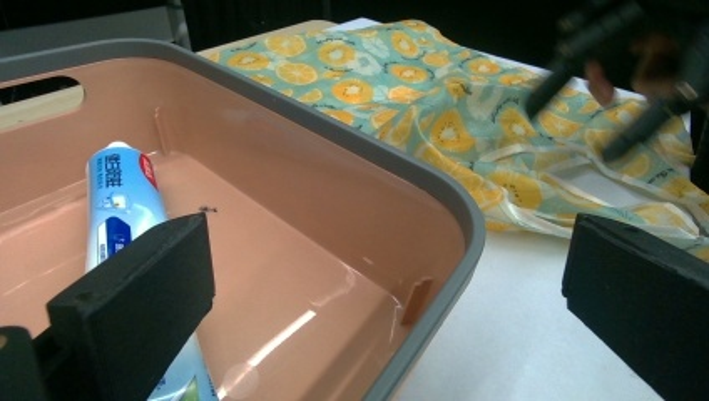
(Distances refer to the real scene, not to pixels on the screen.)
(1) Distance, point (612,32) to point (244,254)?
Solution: 26.6cm
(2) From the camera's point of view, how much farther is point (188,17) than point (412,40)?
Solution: 138.8cm
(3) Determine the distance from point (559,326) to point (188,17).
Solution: 220.7cm
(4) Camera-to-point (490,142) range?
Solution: 33.4cm
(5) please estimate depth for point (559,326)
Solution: 21.0cm
